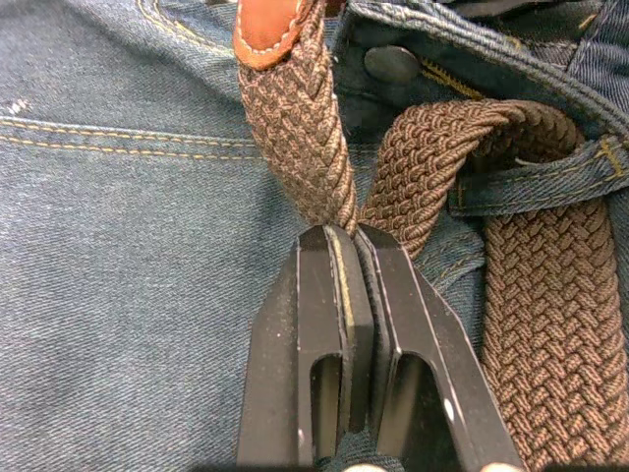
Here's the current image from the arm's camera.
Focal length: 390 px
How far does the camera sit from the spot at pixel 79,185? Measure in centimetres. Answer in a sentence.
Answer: The spot at pixel 79,185 appears at a camera distance of 13.4 cm.
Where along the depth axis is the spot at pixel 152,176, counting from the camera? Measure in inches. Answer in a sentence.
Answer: Looking through the camera, the spot at pixel 152,176 is about 5.4 in away.
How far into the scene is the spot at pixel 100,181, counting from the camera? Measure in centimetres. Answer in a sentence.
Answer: The range from the camera to the spot at pixel 100,181 is 13.5 cm.
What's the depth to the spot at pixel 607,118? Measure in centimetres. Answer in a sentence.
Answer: Along the camera's viewing axis, the spot at pixel 607,118 is 9.1 cm out.
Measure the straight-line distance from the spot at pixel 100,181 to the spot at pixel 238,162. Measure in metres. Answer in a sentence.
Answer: The spot at pixel 100,181 and the spot at pixel 238,162 are 0.048 m apart.
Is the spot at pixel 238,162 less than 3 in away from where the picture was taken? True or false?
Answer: False
